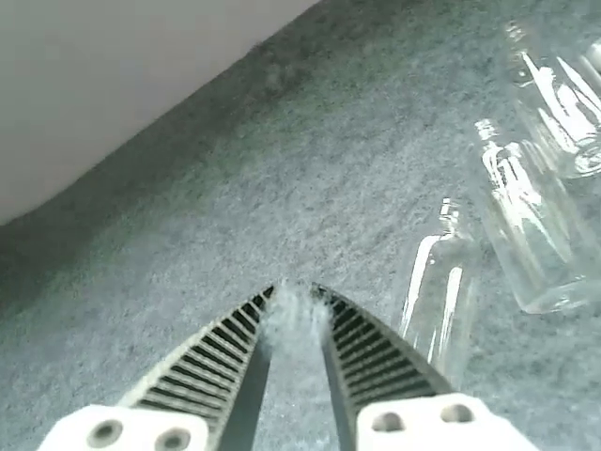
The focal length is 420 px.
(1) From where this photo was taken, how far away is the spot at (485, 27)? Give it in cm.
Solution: 30.8 cm or so.
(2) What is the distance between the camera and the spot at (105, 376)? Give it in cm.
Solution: About 35.1 cm from the camera.
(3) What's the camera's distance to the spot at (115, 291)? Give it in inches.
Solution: It's 15.5 in away.
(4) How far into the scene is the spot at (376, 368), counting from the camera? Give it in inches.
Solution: Maybe 3.7 in.
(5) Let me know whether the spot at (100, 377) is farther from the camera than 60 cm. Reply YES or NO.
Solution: NO.
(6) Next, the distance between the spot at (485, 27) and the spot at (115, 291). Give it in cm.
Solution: Estimated: 37.7 cm.
